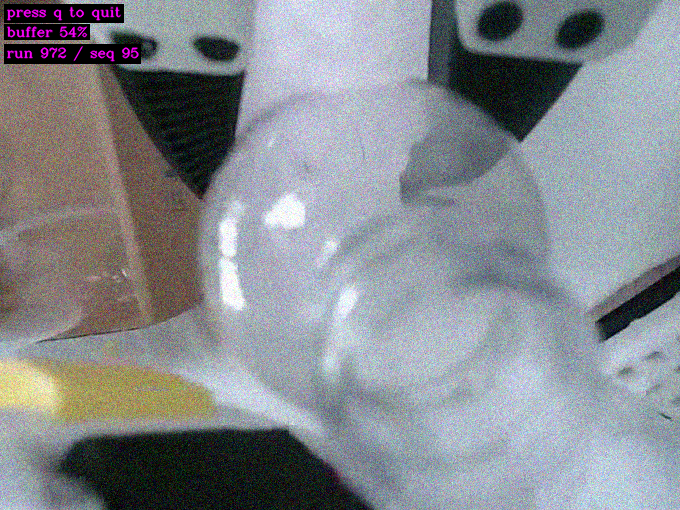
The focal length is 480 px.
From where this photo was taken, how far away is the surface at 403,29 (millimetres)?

~175 mm.

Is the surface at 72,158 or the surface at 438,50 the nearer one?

The surface at 438,50.

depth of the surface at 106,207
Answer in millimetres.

~219 mm.

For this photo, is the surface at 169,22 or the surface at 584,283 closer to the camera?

The surface at 169,22.

